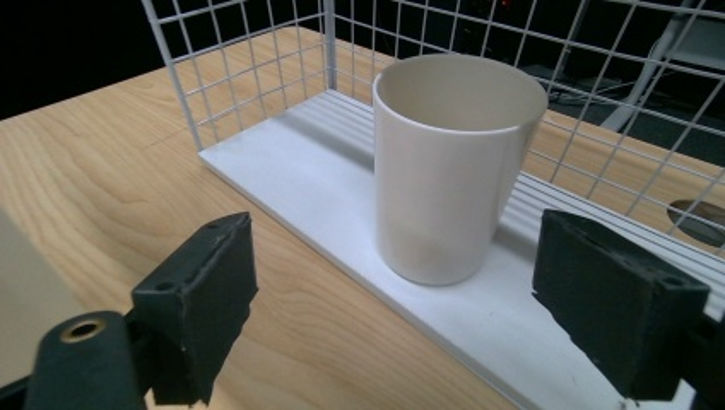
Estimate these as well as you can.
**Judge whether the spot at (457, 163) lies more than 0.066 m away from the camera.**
yes

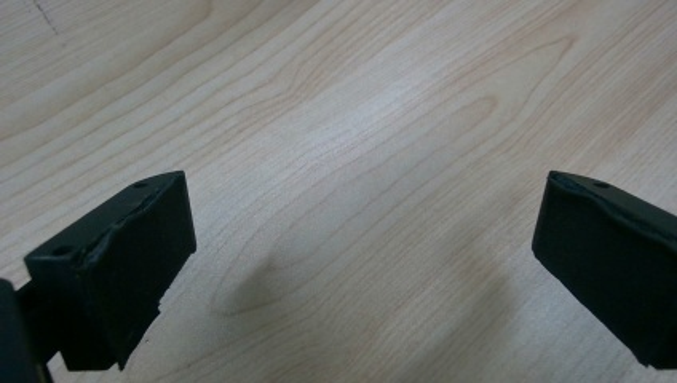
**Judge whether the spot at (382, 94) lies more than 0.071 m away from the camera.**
yes

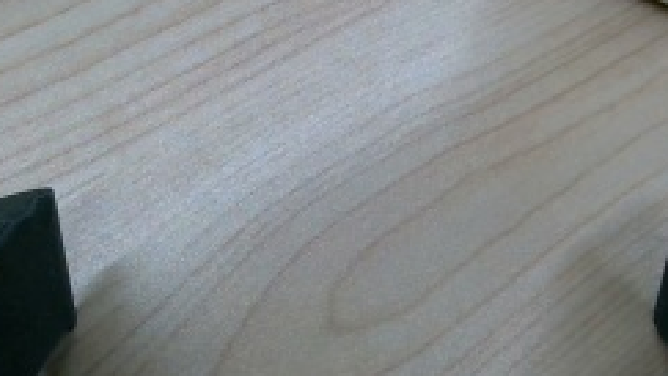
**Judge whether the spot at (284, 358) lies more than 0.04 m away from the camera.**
yes

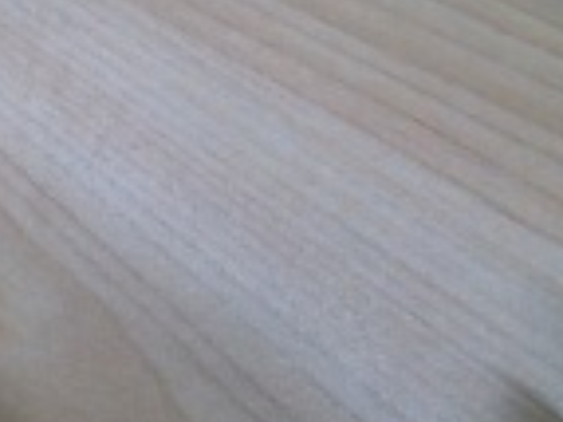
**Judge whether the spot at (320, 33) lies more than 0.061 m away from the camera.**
yes

